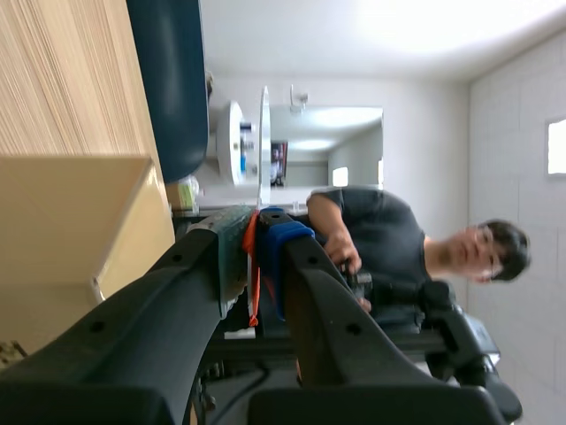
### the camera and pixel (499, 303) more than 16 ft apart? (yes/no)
No.

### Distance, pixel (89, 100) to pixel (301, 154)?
Pixel (301, 154) lies at a distance from pixel (89, 100) of about 8.9 ft.

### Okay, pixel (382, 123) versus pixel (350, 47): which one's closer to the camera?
Between pixel (382, 123) and pixel (350, 47), the one more in the foreground is pixel (350, 47).

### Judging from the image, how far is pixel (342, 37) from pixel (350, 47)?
The distance of pixel (342, 37) from pixel (350, 47) is about 0.4 ft.

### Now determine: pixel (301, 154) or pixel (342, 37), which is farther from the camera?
Measured from the camera, the farther of pixel (301, 154) and pixel (342, 37) is pixel (301, 154).

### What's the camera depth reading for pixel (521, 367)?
Relative to the camera, pixel (521, 367) sits at a depth of 7.1 ft.

